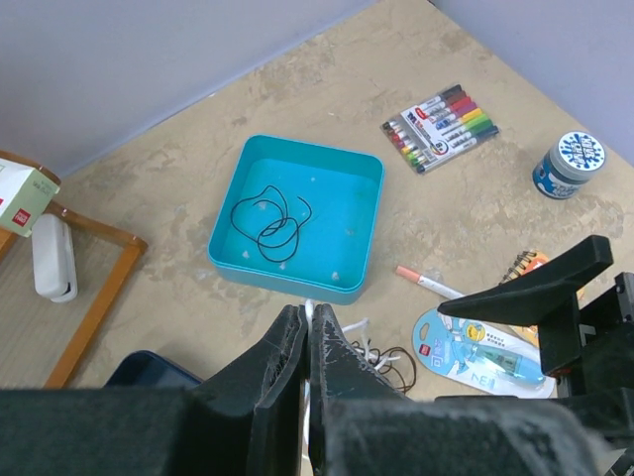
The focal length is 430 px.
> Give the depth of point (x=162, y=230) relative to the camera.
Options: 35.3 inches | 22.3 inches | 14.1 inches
22.3 inches
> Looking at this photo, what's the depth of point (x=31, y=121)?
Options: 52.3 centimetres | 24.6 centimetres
52.3 centimetres
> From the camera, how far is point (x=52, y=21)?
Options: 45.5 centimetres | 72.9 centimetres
45.5 centimetres
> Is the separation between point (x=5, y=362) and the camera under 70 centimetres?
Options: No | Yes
Yes
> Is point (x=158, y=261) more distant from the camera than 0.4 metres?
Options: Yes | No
Yes
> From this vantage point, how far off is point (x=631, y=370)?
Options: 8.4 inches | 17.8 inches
8.4 inches
